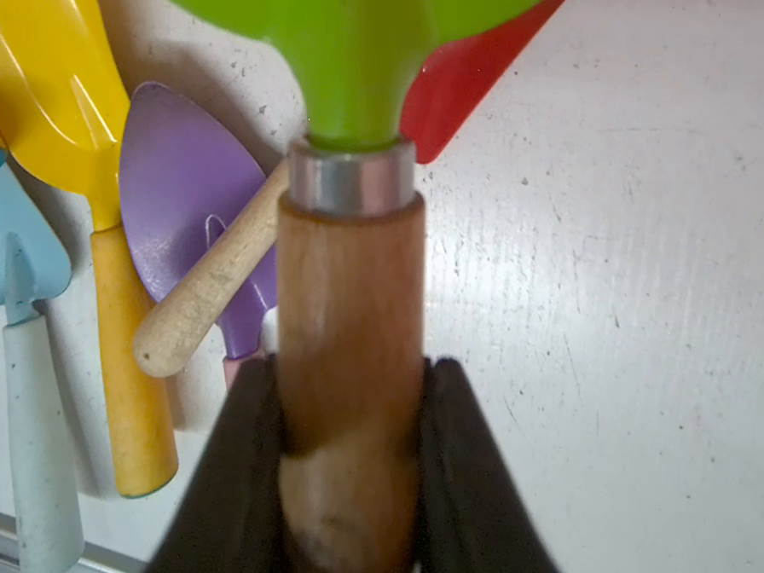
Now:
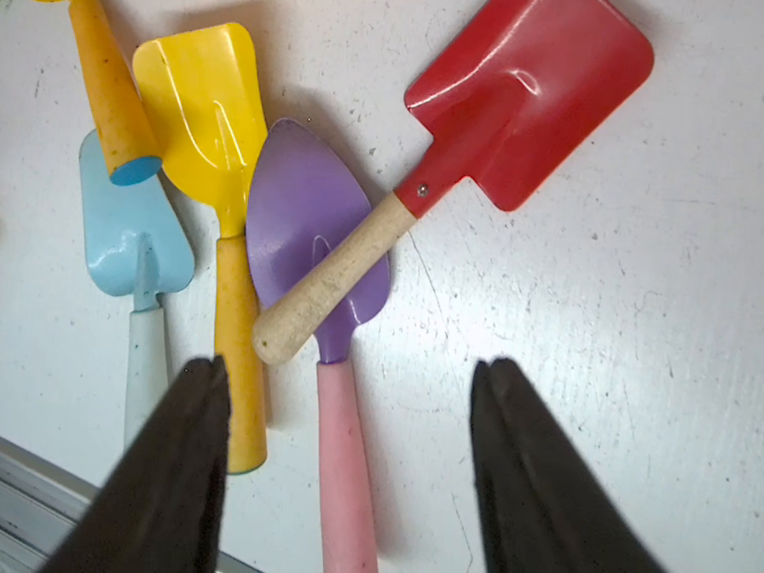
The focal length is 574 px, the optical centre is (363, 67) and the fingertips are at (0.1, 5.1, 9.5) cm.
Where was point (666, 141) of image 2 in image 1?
[599, 61]
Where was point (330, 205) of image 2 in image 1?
[219, 178]
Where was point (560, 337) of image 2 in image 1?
[493, 297]
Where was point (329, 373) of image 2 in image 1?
[237, 369]
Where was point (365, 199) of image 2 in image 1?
[257, 167]
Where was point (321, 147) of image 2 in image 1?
[197, 112]
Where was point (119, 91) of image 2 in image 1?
out of view
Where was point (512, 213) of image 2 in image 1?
[430, 165]
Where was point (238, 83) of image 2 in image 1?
[89, 44]
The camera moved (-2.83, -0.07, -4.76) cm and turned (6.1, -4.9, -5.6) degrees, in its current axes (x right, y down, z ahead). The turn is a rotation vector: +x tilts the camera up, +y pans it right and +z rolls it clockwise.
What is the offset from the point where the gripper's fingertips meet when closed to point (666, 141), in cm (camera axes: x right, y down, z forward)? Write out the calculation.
Same point in image 1: (599, 61)
Lens distortion: small, but non-square pixels can throw off triangulation
Depth by eye: about 23.8 cm
Right of the camera: about 12.6 cm
Down from the camera: about 2.9 cm
Offset = (right, down, depth) - fingertips = (12.6, 2.9, 23.8) - (0.1, 5.1, 9.5) = (12.5, -2.2, 14.3) cm
Between the fingers? no
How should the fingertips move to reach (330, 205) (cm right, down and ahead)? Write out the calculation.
Same point in image 1: (219, 178)
Lens distortion: small
With the camera's turn undone = (219, 178) rotated by (-6.1, 4.9, 5.6) degrees = (254, 228)
Parallax in x = 254 - 330 = -76 px
Pixels from centre = 254 - 363 = -109 px
Depth = (focal length * move right - pixels from centre * move ahead) / parallax = (574 * (-2.83) - (-109) * (-4.76)) / (-76) = (-1624.42 - 518.84) / (-76) = -2143.26 / (-76) = 28.2 cm
Right of the camera: about -1.6 cm
Down from the camera: about 6.3 cm
Offset = (right, down, depth) - fingertips = (-1.6, 6.3, 28.2) - (0.1, 5.1, 9.5) = (-1.7, 1.2, 18.7) cm
Between the fingers? no
